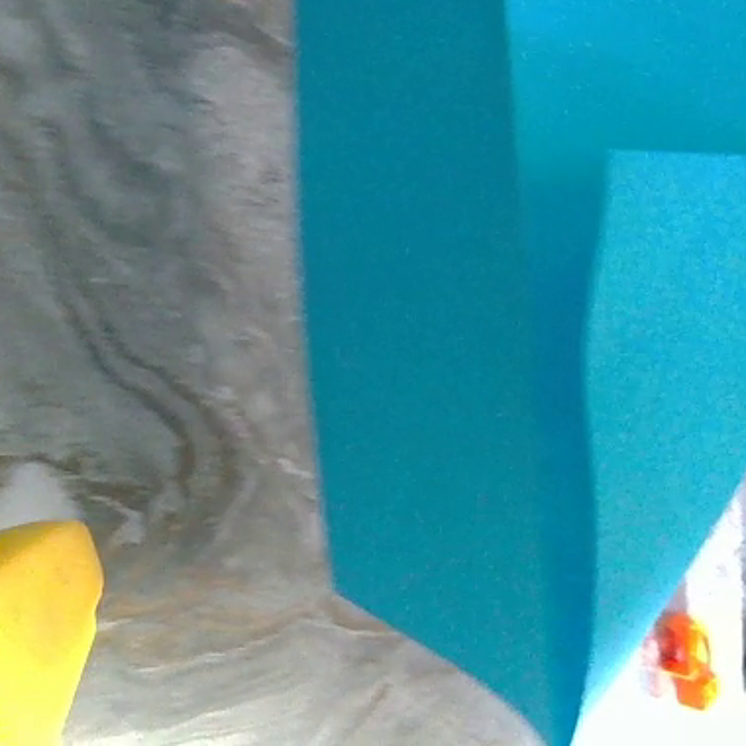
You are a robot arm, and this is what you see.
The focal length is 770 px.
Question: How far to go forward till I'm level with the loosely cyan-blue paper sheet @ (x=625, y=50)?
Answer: Approximately 5.4 cm.

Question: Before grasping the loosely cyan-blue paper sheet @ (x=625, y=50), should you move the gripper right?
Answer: Yes

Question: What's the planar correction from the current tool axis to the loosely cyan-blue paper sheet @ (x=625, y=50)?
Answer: Right: 2.3 cm / up: 5.2 cm.

